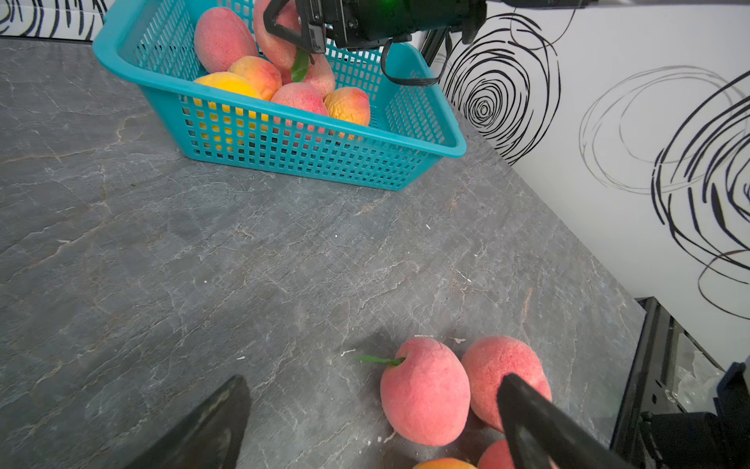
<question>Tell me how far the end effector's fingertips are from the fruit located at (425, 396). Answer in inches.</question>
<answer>4.7 inches</answer>
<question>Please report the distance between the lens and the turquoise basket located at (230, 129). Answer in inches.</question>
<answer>10.3 inches</answer>
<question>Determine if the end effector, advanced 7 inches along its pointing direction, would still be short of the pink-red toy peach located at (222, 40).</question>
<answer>yes</answer>
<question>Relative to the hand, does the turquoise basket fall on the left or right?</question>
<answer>left</answer>
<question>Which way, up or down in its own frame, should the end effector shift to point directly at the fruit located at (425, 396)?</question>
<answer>down</answer>
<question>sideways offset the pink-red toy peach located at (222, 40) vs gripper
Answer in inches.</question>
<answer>left 7.3 inches</answer>
